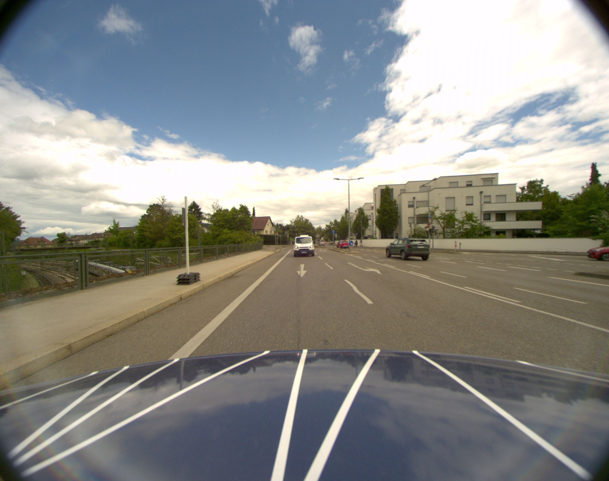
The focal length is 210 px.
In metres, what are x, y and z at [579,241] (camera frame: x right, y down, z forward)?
(28.76, -0.12, 22.51)

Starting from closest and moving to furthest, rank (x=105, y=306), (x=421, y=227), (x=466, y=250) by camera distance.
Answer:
(x=105, y=306), (x=466, y=250), (x=421, y=227)

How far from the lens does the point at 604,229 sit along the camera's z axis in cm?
2198

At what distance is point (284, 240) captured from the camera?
6674 centimetres

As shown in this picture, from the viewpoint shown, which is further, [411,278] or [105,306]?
[411,278]

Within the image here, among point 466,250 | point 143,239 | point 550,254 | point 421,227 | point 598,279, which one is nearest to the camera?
point 598,279

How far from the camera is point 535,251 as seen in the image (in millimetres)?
24919

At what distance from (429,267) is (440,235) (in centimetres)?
2647

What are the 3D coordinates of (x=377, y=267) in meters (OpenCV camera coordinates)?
(4.12, 1.41, 12.33)

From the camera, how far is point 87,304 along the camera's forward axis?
5471mm

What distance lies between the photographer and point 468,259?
1711cm

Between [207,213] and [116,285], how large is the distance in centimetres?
4498

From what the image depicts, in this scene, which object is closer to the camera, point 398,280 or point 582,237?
point 398,280

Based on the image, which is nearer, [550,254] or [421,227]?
[550,254]

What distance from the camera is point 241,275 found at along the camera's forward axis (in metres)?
10.9

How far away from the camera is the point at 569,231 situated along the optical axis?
23504 mm

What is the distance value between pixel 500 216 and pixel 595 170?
22.1m

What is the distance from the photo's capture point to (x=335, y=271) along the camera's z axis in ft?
36.3

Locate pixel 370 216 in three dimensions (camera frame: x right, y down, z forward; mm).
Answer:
(18853, -7499, 61913)

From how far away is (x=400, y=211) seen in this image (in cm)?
4055

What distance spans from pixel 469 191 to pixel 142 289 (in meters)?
43.4

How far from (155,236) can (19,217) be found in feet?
80.5

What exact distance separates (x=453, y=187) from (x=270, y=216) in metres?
52.5
